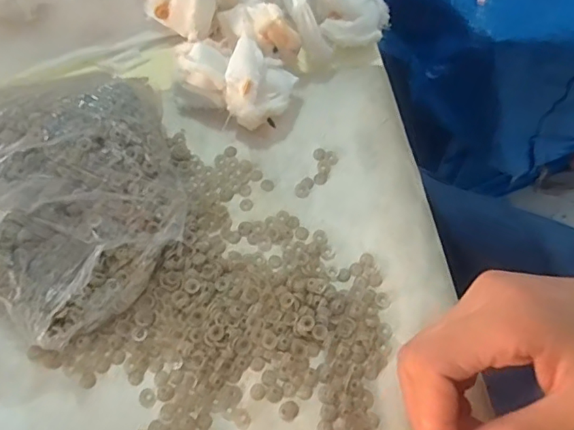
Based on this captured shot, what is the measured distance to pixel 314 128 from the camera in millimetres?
379

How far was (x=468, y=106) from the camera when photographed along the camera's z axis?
734mm

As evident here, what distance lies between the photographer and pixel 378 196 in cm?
34.6

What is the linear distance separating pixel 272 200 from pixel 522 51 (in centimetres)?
48.4

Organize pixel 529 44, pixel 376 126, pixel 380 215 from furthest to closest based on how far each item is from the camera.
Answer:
pixel 529 44
pixel 376 126
pixel 380 215

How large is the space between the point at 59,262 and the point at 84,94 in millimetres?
111

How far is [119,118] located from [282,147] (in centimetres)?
11.1

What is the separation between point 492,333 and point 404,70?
2.216 ft

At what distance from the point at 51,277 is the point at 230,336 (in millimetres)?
118

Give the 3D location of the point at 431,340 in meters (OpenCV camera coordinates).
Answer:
(0.060, 0.052, 0.215)

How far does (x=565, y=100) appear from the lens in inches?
32.90

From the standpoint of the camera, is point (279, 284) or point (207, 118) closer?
point (279, 284)

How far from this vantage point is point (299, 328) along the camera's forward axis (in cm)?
30.4

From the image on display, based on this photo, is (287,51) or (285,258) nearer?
(285,258)

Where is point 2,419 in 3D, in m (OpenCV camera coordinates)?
(-0.164, 0.118, 0.299)

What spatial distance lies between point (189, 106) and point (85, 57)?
99 millimetres

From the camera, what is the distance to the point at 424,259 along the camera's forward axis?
327mm

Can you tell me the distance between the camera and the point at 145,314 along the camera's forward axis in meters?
0.315

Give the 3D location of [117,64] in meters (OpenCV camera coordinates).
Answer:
(-0.132, -0.118, 0.409)

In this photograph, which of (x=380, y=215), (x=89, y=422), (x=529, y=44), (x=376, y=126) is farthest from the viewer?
(x=529, y=44)

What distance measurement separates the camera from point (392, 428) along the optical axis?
282 mm

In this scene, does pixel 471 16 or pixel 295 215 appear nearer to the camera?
pixel 295 215

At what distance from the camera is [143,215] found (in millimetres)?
332
